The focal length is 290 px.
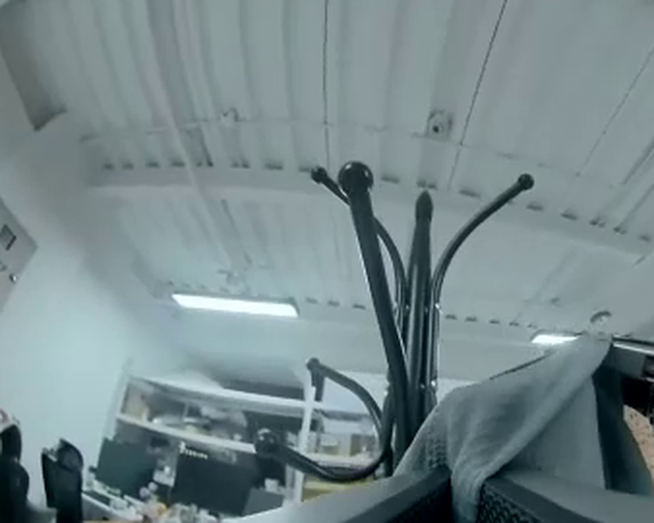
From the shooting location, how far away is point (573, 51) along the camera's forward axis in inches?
34.80

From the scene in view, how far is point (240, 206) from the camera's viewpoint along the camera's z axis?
2.30 m

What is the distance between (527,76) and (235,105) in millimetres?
1518

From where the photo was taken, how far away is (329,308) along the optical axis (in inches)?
121.09

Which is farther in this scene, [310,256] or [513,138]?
[310,256]

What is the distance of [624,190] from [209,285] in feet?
12.30

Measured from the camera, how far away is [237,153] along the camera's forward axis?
1945 mm

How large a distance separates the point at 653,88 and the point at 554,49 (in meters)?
0.57

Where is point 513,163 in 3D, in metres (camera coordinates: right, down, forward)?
(0.989, -0.601, 1.406)

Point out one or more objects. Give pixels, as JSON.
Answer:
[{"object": "cloth", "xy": [492, 434]}]

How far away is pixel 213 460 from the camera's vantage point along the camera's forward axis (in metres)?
1.95

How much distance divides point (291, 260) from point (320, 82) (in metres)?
1.50

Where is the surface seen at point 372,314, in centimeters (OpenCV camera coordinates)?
(44.3, 53.9, 297.1)

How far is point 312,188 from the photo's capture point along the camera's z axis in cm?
183.3

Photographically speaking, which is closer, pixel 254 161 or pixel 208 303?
pixel 254 161

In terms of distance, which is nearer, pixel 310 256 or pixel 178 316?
pixel 310 256

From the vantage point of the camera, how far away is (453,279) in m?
2.32

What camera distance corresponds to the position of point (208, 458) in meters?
1.96
